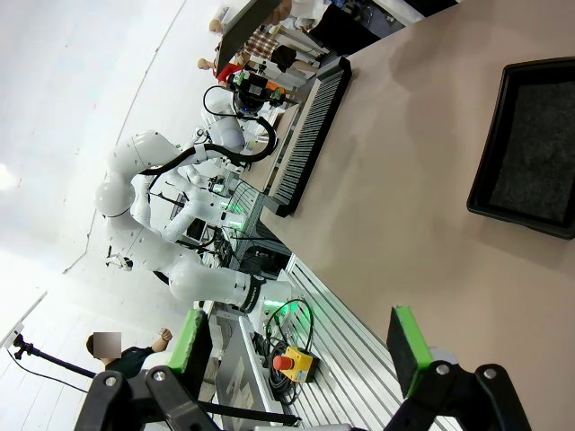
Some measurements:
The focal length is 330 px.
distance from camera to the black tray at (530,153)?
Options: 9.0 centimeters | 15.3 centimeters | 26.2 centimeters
26.2 centimeters
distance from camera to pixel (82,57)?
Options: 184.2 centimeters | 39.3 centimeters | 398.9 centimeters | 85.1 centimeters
398.9 centimeters
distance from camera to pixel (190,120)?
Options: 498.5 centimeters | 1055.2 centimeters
498.5 centimeters
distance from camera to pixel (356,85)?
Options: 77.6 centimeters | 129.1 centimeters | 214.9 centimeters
77.6 centimeters
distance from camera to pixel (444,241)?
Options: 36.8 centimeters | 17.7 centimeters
36.8 centimeters
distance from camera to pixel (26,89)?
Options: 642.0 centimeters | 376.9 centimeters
376.9 centimeters
